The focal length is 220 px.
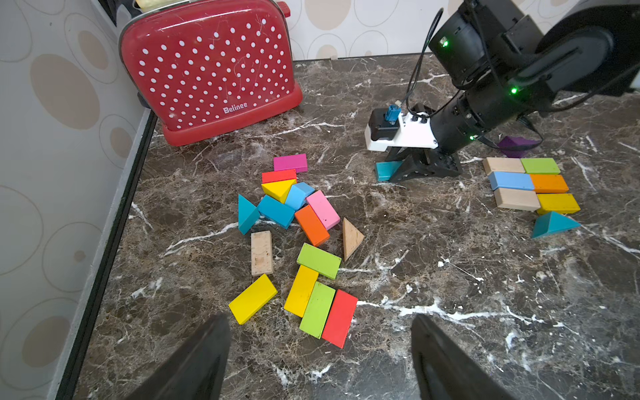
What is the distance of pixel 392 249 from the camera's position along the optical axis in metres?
0.348

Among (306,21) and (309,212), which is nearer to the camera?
(309,212)

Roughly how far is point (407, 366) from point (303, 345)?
0.135 m

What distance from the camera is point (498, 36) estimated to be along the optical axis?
0.211 m

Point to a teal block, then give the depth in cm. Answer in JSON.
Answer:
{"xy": [384, 170], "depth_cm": 39.3}

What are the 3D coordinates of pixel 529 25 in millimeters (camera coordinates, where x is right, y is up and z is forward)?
(209, 161, 219)

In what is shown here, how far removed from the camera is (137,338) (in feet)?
0.979

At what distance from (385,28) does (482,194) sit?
44.1cm

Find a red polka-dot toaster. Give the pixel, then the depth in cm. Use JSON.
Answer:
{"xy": [211, 69], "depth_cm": 34.8}

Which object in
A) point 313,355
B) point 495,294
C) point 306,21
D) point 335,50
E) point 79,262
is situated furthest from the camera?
point 335,50

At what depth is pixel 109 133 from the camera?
441mm

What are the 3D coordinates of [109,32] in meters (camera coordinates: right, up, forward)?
(-0.431, 0.326, 0.462)

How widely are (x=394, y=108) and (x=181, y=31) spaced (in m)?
0.299

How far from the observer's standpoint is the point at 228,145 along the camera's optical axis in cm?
44.2

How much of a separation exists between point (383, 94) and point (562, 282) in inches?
17.04

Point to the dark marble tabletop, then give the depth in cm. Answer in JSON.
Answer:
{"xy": [450, 277], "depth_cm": 32.9}

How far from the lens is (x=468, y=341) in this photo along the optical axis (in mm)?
294

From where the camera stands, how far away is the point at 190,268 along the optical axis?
0.338 meters

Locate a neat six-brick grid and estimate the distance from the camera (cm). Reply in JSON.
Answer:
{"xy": [530, 183], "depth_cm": 38.3}

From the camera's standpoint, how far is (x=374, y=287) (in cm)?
32.3

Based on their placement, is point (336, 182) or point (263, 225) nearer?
point (263, 225)
